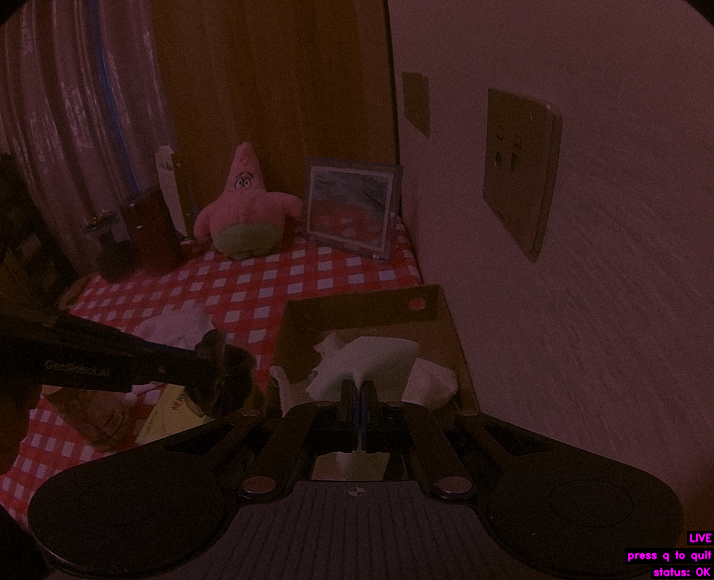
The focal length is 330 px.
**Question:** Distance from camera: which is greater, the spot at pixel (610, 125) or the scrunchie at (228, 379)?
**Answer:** the scrunchie at (228, 379)

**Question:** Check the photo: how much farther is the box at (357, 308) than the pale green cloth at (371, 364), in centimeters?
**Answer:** 31.5 centimetres

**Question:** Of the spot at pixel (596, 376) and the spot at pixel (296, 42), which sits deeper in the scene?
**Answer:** the spot at pixel (296, 42)

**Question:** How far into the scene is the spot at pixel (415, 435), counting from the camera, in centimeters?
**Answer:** 7.7 centimetres

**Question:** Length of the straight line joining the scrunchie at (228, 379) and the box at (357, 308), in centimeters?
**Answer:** 26.8 centimetres

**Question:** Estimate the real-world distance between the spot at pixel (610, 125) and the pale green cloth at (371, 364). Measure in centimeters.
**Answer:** 14.2 centimetres

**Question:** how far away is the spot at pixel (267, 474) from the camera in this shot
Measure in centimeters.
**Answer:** 5.8 centimetres

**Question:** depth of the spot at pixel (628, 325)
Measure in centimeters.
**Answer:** 9.4 centimetres

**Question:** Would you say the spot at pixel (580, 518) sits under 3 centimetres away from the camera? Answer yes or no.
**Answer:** no

